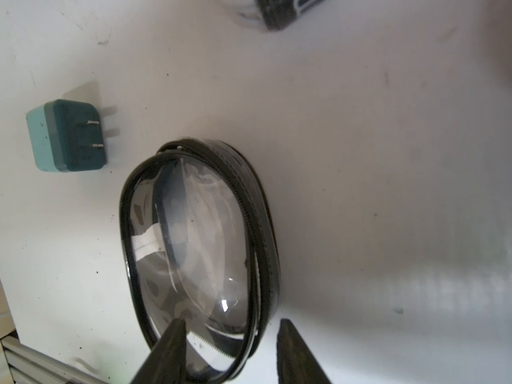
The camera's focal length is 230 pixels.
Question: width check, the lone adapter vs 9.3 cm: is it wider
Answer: no

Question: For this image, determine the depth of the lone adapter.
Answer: 13.7 cm

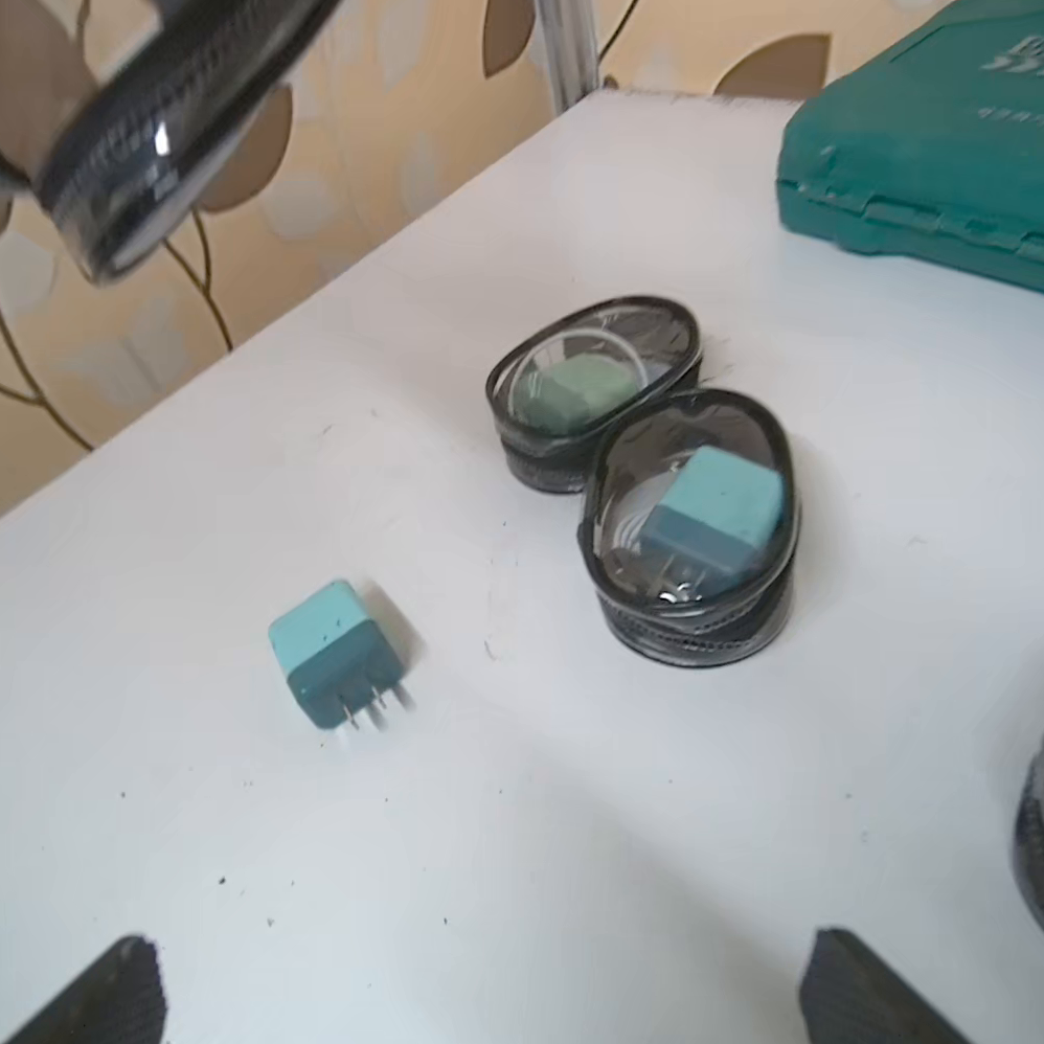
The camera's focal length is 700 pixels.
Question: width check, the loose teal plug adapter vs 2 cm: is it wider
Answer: yes

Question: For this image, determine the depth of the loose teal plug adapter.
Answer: 27.5 cm

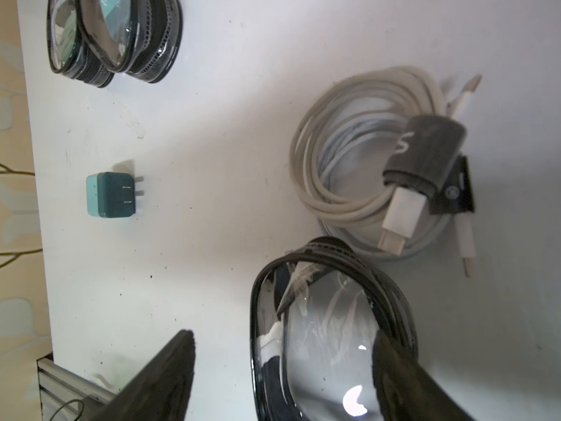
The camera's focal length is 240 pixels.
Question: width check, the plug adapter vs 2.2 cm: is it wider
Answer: yes

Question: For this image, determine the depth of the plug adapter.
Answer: 22.1 cm

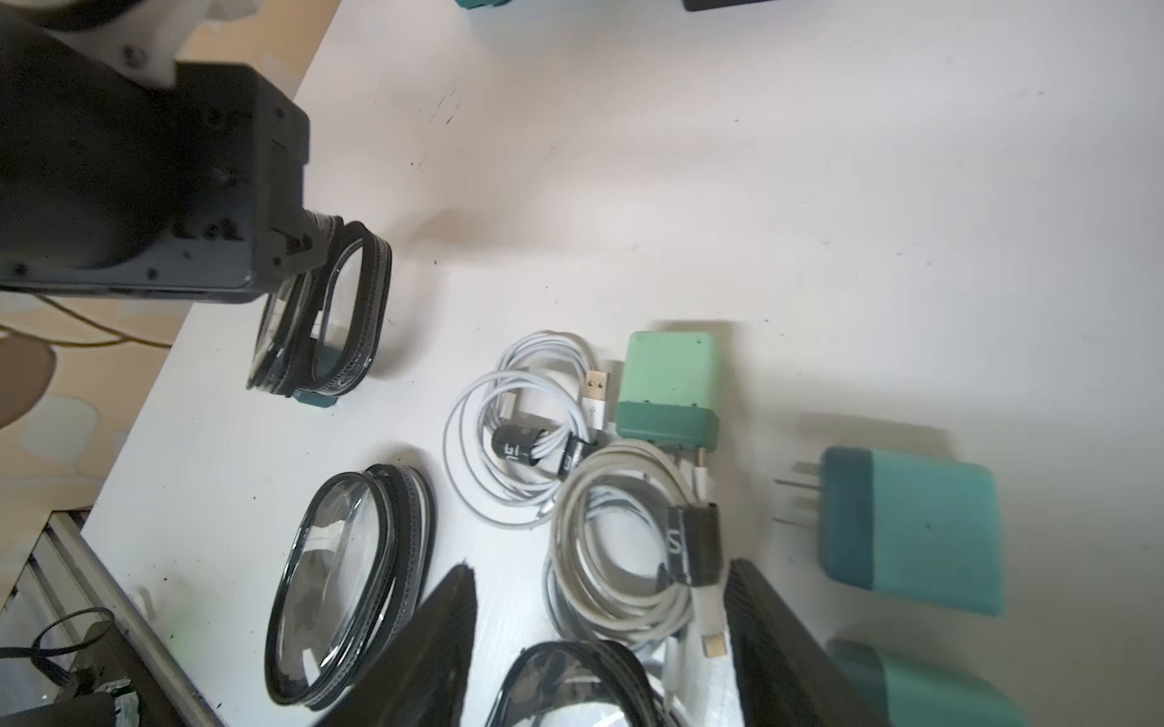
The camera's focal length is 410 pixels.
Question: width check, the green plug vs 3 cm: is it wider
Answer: yes

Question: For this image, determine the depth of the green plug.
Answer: 17.1 cm

